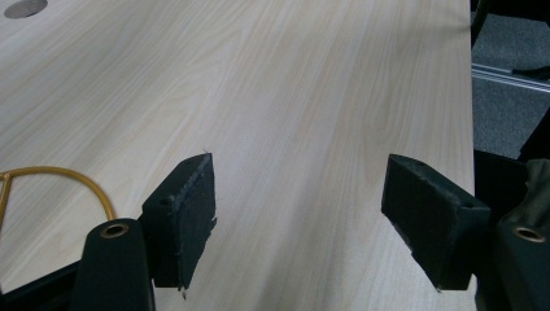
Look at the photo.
Estimate the depth separation of the point at (238, 215) relative to the point at (170, 211). Report lengths in m. Number only. 0.123
Estimate the depth separation of the point at (26, 92) relative to the point at (471, 192). Report lengths in m. Number only. 0.067
Estimate the depth separation of the point at (236, 270) relative to the point at (465, 223). Report lengths in m. Number only. 0.105
Is the point at (77, 187) in excess of 0.16 metres from the lens? Yes
